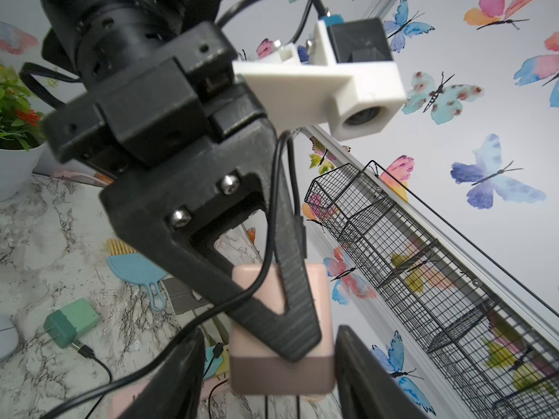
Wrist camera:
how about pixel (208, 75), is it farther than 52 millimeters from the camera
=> Yes.
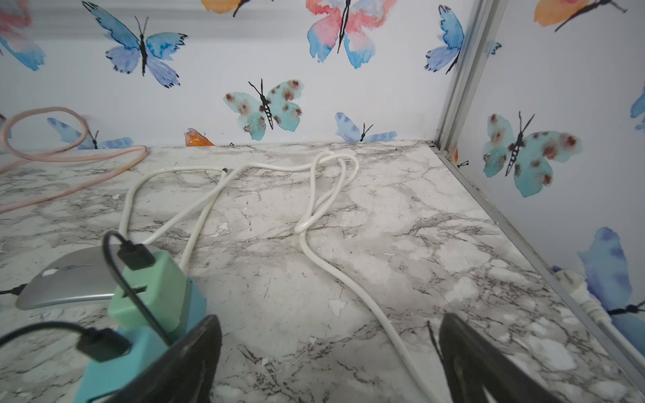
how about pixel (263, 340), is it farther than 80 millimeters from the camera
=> Yes.
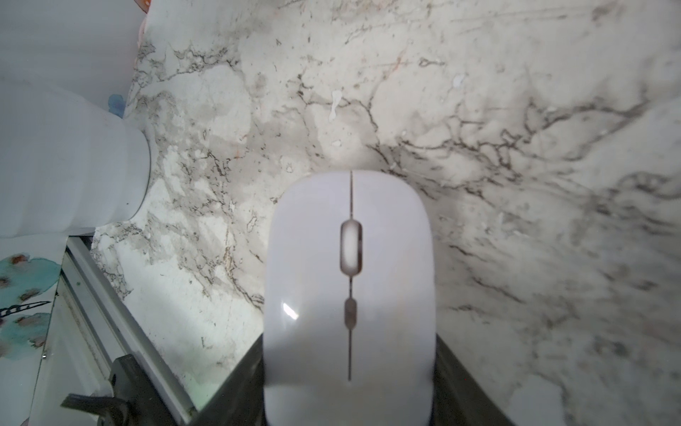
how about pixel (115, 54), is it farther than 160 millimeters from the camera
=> Yes.
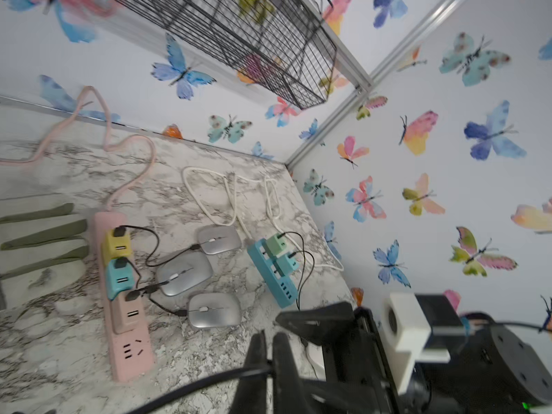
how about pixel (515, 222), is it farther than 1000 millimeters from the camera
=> No.
